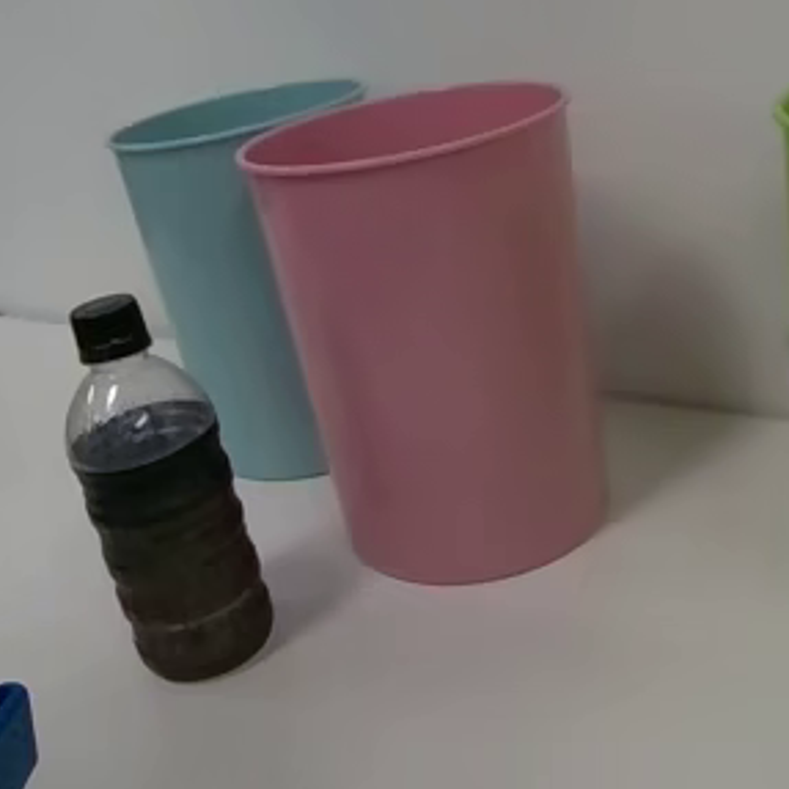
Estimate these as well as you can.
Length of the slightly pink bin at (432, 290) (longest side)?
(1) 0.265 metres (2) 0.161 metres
(1)
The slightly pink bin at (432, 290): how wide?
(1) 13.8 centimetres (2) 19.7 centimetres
(1)
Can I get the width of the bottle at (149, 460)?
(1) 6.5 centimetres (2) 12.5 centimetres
(1)
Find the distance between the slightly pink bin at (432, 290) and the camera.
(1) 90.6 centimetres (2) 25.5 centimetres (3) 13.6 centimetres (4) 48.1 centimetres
(4)
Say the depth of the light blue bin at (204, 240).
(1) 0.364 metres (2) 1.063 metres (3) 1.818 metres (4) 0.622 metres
(4)
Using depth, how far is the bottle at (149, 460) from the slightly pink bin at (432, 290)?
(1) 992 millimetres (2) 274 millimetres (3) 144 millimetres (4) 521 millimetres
(3)
